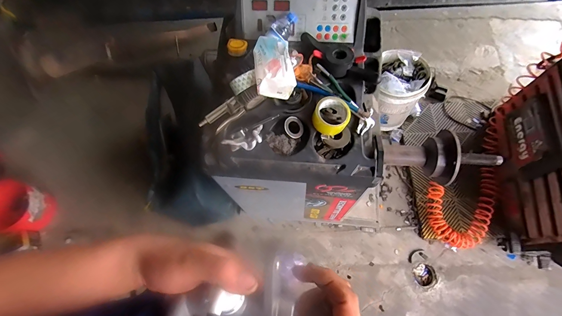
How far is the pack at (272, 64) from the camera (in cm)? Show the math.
Endpoints: (272, 36), (278, 99)
Real size: about 16.1 cm
Size in the image = sqrt((278 - 272)^2 + (99 - 36)^2) = 63 px
Focal length: about 280 px
Distance = focal length * real size / size in the image = 280 * 16.1 / 63 = 71.6 cm
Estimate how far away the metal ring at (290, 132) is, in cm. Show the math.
Endpoints: (294, 116), (294, 139)
Real size: about 6.1 cm
Size in the image = 139 - 116 = 23 px
Distance = focal length * real size / size in the image = 280 * 6.1 / 23 = 74.3 cm
